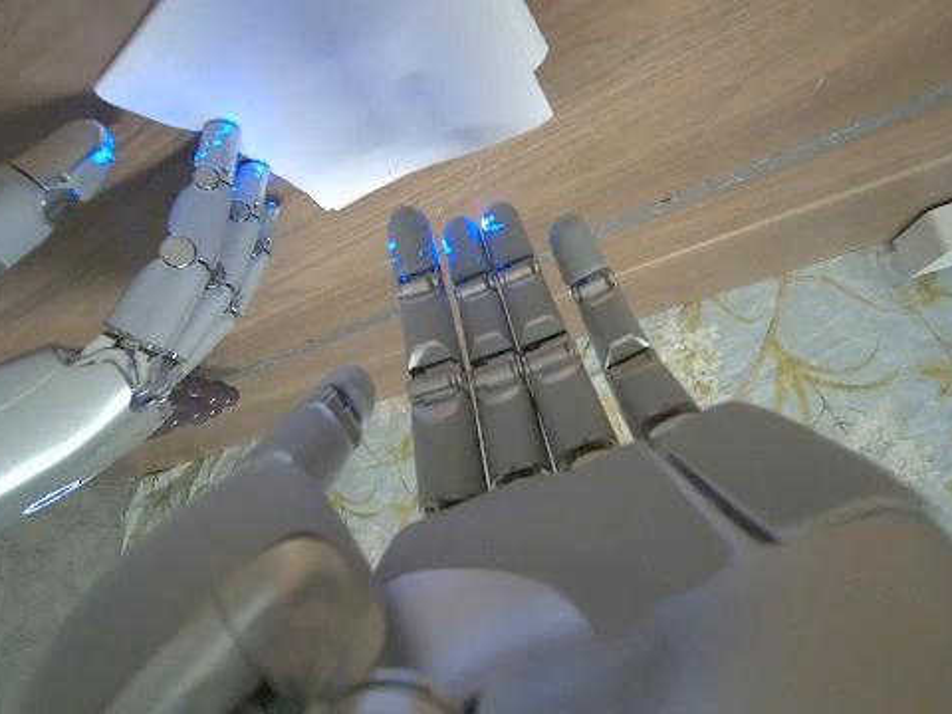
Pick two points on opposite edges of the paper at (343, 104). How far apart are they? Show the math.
Actual span ≈ 17.7 cm
Edges: (114, 104), (548, 104)
Span in pixels = 548 - 114 = 434 px
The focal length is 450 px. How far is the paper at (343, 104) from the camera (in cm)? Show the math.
Depth = focal length · actual span / span in pixels = 450 · 17.7 / 434 = 18.4 cm
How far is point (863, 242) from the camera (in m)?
0.469
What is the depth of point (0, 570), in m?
0.669
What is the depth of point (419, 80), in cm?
18.7
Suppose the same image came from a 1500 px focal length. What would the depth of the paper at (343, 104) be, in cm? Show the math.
Depth = focal length · actual span / span in pixels = 1500 · 17.7 / 434 = 61.2 cm
